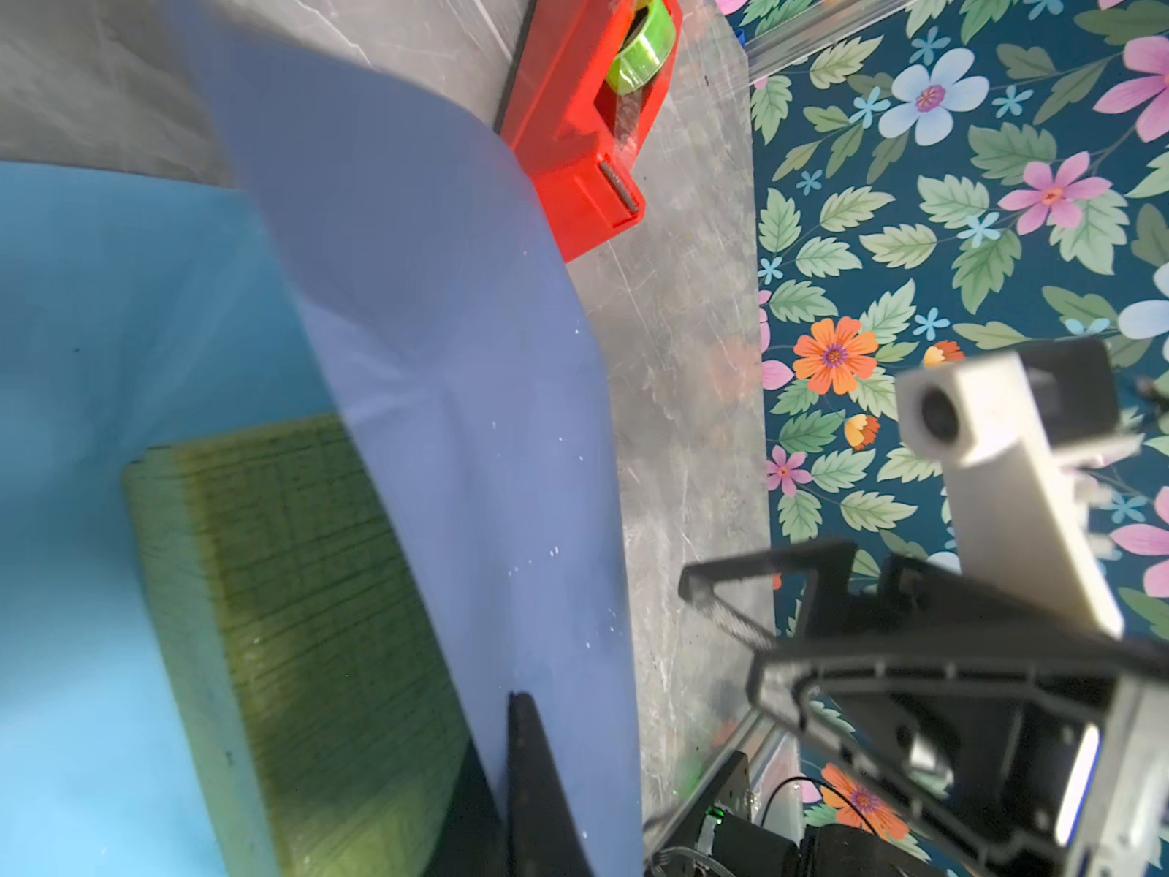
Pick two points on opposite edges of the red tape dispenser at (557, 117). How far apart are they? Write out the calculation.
Actual size ≈ 7.4 cm
Edge pixels: (507, 107), (647, 135)
Size in the image = √((647 - 507)² + (135 - 107)²) = 143 px
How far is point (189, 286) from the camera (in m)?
0.152
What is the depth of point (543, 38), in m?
0.258
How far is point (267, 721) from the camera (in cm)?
9.4
